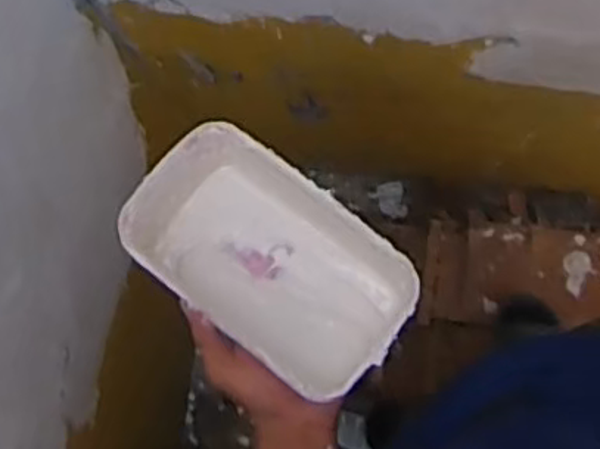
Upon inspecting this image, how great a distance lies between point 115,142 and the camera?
3.676 ft

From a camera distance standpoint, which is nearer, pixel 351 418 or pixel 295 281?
pixel 295 281

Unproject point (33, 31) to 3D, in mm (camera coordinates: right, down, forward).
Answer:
(-253, -183, 851)

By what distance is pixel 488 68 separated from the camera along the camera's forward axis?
3.331 ft

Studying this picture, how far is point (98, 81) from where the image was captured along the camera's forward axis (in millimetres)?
1044

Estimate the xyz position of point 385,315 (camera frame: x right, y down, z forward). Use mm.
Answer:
(60, 64, 617)

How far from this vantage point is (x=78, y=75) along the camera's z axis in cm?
98.4

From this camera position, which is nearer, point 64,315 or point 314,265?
point 314,265

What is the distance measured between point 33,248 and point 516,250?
97.0 cm

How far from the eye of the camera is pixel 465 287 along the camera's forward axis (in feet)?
5.258

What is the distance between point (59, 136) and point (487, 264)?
35.85 inches

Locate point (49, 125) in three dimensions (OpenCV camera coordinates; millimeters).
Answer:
(-255, -101, 913)

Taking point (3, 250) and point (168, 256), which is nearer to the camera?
point (168, 256)

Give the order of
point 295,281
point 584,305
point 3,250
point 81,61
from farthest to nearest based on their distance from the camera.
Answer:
1. point 584,305
2. point 81,61
3. point 3,250
4. point 295,281

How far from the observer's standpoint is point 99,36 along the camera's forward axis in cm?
103.3

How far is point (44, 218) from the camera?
3.074 feet

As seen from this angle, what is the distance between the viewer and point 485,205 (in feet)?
5.463

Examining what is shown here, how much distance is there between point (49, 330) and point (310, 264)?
44.8 centimetres

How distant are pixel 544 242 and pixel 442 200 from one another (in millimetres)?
204

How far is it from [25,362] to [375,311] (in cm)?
46.3

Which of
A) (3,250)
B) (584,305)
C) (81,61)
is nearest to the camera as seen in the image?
(3,250)

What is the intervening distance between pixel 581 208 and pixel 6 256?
3.625 feet

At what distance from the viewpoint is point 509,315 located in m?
1.583
